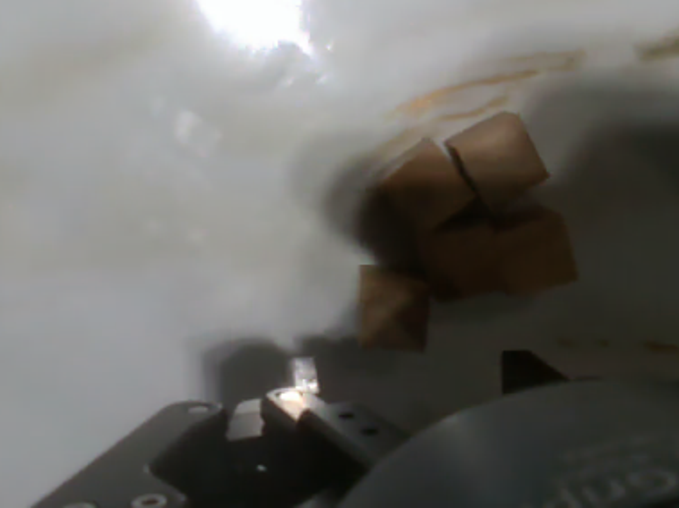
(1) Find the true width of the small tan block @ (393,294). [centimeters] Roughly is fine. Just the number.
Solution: 2
